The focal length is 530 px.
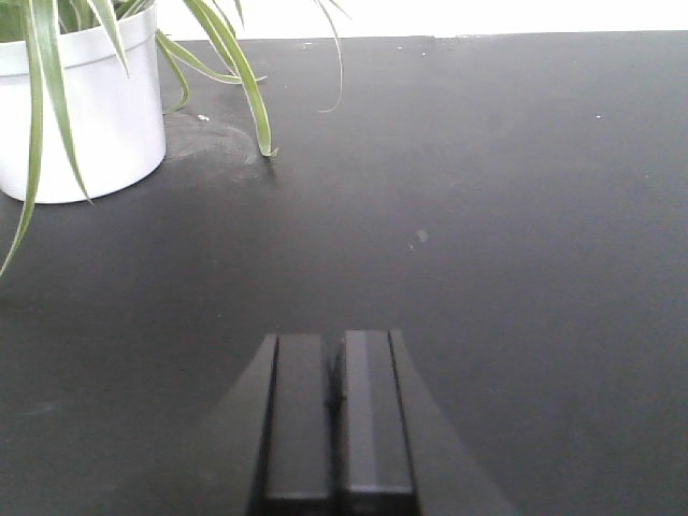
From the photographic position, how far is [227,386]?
27.8 centimetres

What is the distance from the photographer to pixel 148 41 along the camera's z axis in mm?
398

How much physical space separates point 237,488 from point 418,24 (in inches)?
30.87

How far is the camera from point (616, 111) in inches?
20.59

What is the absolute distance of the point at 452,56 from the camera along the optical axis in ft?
2.189

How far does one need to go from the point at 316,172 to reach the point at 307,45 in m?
0.341

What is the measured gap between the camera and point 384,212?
15.82 inches

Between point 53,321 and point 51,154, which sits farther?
point 51,154

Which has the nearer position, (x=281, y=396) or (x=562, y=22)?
(x=281, y=396)

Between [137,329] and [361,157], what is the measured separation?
9.66 inches

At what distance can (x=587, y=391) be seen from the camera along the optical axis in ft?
0.875

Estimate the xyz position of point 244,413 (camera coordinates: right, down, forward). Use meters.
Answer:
(-0.015, 0.030, 0.089)

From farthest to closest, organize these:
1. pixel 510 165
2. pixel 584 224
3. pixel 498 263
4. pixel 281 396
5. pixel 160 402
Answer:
1. pixel 510 165
2. pixel 584 224
3. pixel 498 263
4. pixel 160 402
5. pixel 281 396

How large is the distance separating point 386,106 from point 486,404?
36.5cm

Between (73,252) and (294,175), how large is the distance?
7.03 inches

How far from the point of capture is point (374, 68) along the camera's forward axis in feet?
2.123

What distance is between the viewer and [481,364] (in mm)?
283

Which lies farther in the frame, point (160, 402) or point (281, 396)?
point (160, 402)

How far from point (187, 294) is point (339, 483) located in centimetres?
27.3

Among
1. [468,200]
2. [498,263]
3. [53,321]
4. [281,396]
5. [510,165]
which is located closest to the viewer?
[281,396]

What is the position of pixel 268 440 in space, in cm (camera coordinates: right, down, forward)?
(-1.0, 3.3, 8.5)

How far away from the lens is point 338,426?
9.1 cm

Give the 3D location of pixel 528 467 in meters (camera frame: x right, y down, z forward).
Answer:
(0.087, 0.103, 0.237)
